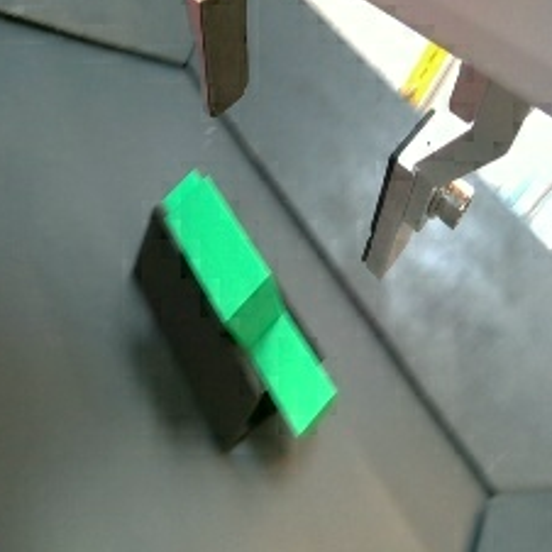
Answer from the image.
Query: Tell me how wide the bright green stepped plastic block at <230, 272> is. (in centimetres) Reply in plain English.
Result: The span of the bright green stepped plastic block at <230, 272> from edge to edge is 3.3 centimetres.
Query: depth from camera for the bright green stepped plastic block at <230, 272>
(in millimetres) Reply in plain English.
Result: Relative to the camera, the bright green stepped plastic block at <230, 272> sits at a depth of 202 millimetres.
